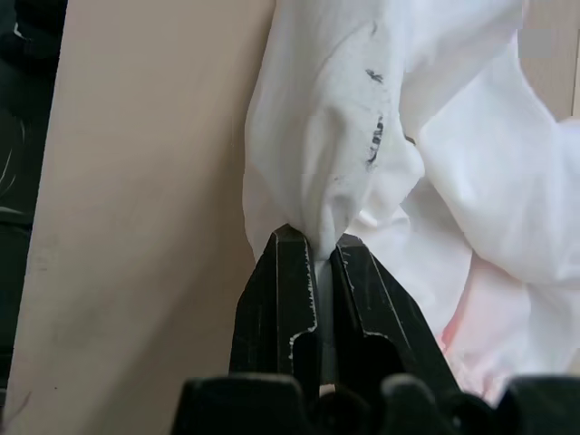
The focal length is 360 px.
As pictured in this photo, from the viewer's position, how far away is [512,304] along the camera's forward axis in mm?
188

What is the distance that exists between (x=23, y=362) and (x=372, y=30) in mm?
150

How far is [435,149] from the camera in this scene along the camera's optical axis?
16.1 centimetres

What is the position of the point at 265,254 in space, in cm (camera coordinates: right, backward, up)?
(-0.4, -7.4, -0.8)

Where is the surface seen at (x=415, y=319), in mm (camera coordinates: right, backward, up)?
(23, -63, -18)

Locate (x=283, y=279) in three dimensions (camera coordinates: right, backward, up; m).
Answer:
(0.000, -0.068, -0.012)

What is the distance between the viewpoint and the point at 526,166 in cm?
17.0

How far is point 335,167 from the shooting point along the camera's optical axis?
71mm

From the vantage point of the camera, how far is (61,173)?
0.124m

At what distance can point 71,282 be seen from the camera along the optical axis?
0.128m

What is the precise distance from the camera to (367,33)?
0.077 meters

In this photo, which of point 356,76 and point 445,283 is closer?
point 356,76

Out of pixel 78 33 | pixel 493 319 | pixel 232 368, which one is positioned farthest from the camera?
pixel 493 319

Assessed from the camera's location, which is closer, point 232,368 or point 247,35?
point 232,368

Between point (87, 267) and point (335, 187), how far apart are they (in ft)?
0.340

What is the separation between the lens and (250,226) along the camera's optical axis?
11.9 centimetres

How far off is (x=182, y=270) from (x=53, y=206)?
51 millimetres

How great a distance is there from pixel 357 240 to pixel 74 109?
0.111m

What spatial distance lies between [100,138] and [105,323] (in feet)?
0.225

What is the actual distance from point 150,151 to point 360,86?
0.092 metres

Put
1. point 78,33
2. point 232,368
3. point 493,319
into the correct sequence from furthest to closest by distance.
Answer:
1. point 493,319
2. point 78,33
3. point 232,368

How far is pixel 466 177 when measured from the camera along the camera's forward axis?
161 mm

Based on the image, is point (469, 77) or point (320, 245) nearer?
point (320, 245)
